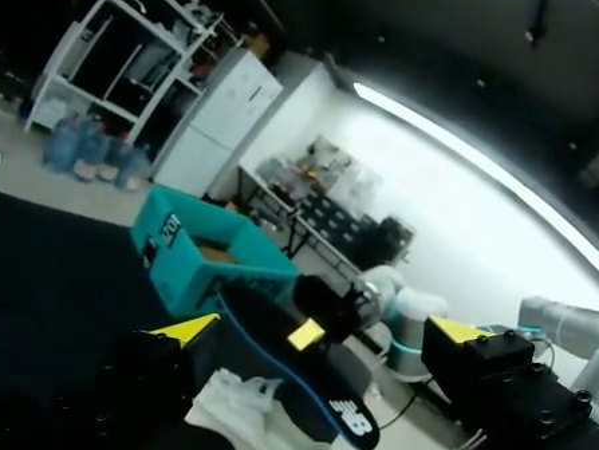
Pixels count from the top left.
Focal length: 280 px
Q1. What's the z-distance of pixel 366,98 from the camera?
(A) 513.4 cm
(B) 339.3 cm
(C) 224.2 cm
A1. (B) 339.3 cm

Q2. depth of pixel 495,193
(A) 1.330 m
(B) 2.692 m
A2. (B) 2.692 m

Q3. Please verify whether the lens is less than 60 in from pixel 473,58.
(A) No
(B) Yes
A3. (A) No

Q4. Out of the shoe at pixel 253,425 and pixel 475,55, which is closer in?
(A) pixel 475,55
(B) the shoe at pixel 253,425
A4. (B) the shoe at pixel 253,425

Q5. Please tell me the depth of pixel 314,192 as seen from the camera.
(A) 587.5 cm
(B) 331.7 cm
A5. (B) 331.7 cm

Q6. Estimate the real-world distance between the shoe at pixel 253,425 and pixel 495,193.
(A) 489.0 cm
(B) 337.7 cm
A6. (B) 337.7 cm

